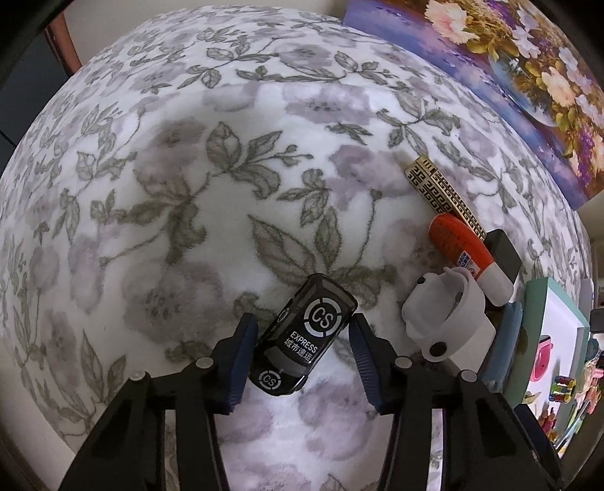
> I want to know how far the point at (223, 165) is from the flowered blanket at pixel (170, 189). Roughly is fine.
4 cm
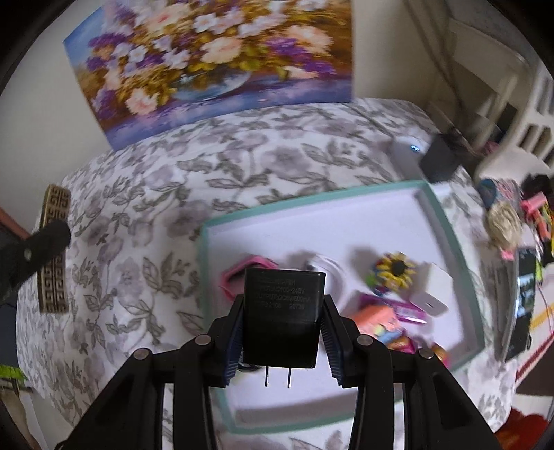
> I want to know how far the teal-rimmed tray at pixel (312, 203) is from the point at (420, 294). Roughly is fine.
16 cm
